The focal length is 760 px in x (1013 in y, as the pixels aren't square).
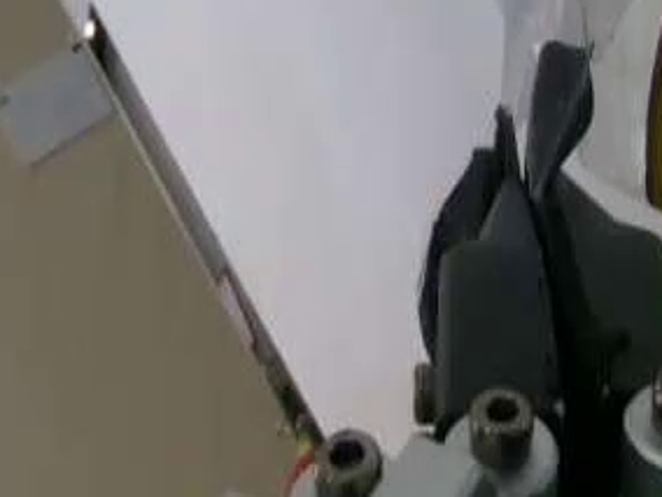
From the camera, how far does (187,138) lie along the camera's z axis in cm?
97.8

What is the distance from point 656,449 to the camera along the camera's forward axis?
0.275 ft

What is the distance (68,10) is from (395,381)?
6.441 ft

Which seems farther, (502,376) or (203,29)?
(203,29)

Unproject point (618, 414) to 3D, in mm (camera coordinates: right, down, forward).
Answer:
(37, 16, 92)

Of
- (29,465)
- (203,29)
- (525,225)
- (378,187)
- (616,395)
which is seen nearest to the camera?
(616,395)

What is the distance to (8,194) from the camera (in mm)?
2205

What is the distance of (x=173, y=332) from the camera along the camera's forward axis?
7.396 feet

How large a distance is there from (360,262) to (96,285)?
5.196 ft

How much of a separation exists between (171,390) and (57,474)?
0.316m

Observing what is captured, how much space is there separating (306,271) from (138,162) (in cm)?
160.2

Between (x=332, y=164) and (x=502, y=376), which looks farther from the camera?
(x=332, y=164)

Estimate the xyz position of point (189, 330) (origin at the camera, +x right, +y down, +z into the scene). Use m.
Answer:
(-0.388, 0.173, 2.270)

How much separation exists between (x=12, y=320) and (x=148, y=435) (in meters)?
0.407

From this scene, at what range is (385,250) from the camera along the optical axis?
733mm

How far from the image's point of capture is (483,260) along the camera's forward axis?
0.377 ft

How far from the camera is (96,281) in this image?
2.220 meters

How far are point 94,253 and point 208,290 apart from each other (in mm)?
318

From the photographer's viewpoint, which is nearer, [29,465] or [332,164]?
[332,164]

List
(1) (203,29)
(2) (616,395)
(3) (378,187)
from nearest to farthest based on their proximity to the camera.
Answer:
(2) (616,395) → (3) (378,187) → (1) (203,29)

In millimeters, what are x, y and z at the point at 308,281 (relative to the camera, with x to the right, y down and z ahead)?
(-20, 27, 873)

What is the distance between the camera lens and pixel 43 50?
237.7 cm

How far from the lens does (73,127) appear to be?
2326 mm
